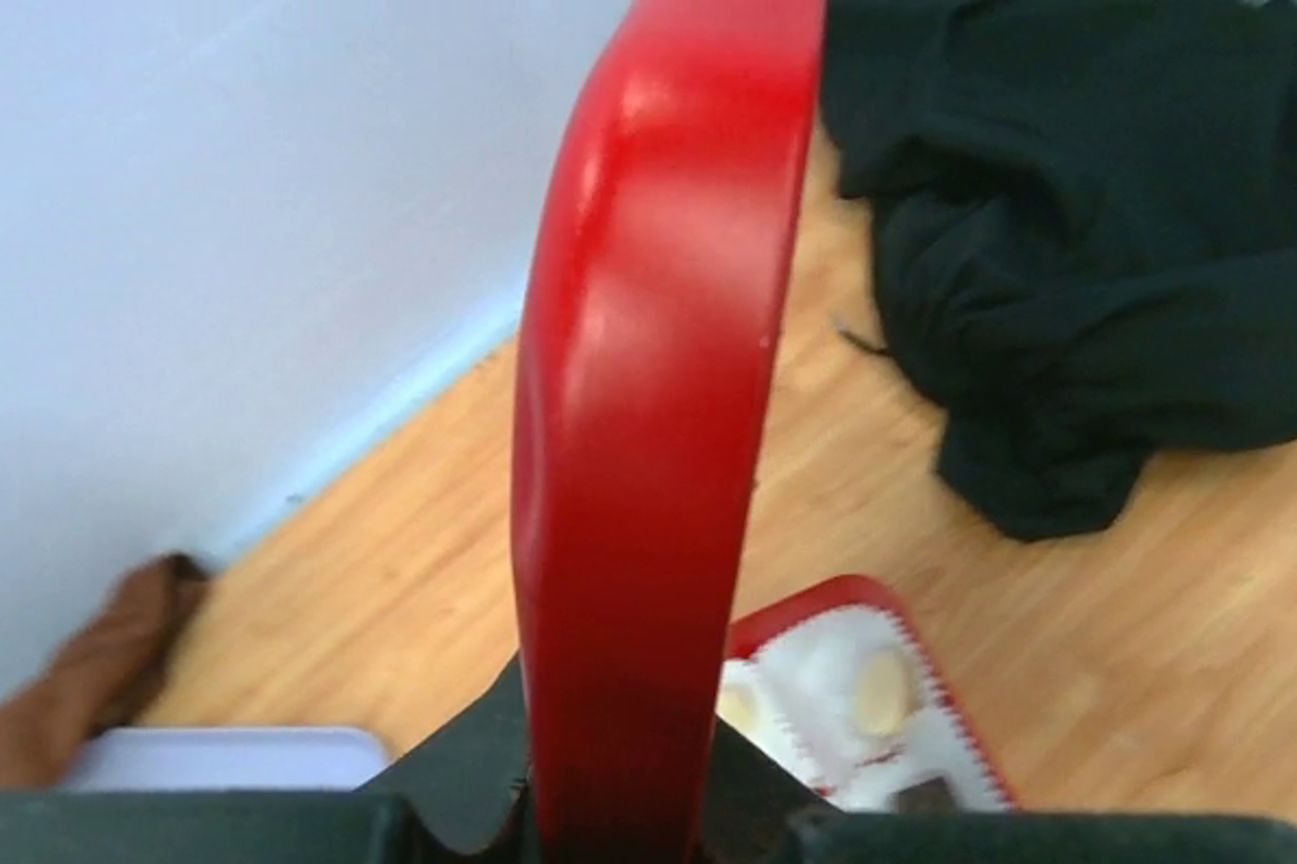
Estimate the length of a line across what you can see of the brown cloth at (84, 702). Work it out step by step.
Physical size ~ 5.1 cm
Opposite edges: (48, 664), (108, 728)
Size in pixels = sqrt((108 - 48)**2 + (728 - 664)**2) = 88 px
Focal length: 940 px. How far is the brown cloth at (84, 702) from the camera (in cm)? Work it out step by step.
Depth = focal length * physical size / size in pixels = 940 * 5.1 / 88 = 54.5 cm
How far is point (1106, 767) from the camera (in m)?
0.376
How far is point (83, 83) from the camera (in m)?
0.439
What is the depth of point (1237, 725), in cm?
36.9
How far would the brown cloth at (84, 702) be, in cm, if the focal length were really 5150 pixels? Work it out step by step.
Depth = focal length * physical size / size in pixels = 5150 * 5.1 / 88 = 298.5 cm
